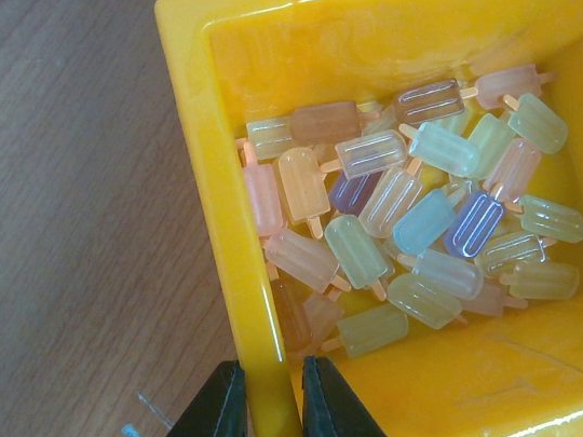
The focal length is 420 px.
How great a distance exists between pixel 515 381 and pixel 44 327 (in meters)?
0.165

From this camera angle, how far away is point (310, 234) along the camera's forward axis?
0.549 feet

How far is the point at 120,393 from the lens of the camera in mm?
155

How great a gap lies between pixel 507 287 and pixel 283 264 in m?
0.093

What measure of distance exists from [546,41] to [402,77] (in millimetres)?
56

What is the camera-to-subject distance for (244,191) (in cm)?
9.8

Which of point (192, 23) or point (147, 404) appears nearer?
point (192, 23)

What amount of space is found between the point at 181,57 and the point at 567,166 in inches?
6.55

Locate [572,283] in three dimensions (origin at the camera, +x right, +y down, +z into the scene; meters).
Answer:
(0.116, 0.027, 0.178)

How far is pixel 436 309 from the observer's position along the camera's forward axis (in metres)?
0.169

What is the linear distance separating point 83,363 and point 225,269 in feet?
0.322

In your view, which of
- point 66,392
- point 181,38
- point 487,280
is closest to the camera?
point 181,38

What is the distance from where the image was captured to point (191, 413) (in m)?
0.065

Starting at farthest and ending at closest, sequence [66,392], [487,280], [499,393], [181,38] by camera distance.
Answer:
[487,280] → [66,392] → [499,393] → [181,38]

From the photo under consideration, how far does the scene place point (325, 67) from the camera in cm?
13.6

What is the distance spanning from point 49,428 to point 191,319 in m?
0.066

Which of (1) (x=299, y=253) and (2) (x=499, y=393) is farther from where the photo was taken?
(1) (x=299, y=253)

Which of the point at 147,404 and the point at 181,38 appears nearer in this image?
the point at 181,38

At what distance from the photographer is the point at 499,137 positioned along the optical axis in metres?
0.178

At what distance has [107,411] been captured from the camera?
0.154 meters

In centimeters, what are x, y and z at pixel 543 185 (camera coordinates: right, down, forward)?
(10.6, -1.4, 18.2)

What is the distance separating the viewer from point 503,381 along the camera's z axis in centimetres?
13.1

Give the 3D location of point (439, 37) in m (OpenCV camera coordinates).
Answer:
(0.046, -0.057, 0.136)
